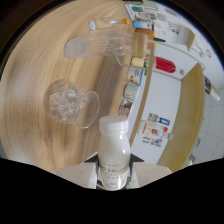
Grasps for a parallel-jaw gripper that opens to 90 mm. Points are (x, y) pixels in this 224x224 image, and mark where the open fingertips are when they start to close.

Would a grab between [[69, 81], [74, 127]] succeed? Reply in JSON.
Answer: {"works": true}

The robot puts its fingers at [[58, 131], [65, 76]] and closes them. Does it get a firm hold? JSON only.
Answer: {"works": false, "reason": "slips"}

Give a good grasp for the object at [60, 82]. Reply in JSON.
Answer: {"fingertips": [[65, 128], [81, 82]]}

